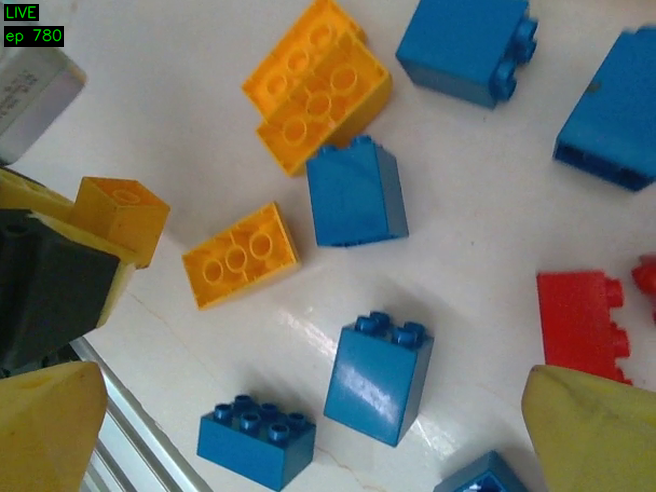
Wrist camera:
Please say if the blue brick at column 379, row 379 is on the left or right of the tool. Right.
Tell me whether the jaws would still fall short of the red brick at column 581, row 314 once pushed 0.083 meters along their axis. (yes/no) No.
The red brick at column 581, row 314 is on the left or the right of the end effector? Right.
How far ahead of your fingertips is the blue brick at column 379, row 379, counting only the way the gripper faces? Approximately 0.052 meters.
